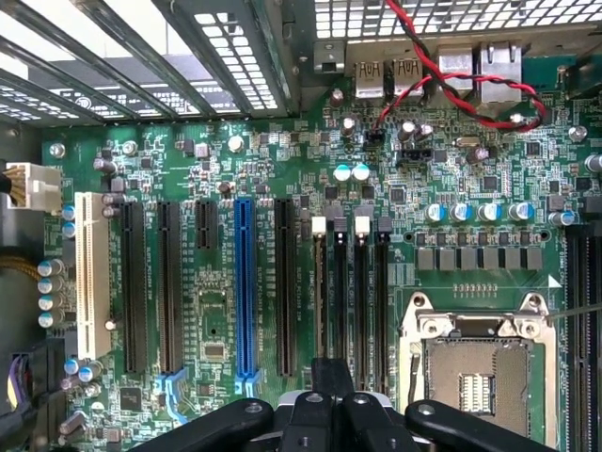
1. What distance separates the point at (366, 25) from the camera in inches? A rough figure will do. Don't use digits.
six inches
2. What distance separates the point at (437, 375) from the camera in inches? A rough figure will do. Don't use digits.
seven inches
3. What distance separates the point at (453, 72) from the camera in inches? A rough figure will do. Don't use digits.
six inches
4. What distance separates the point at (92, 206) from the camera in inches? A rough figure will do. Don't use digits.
seven inches
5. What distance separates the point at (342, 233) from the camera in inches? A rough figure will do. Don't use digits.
seven inches
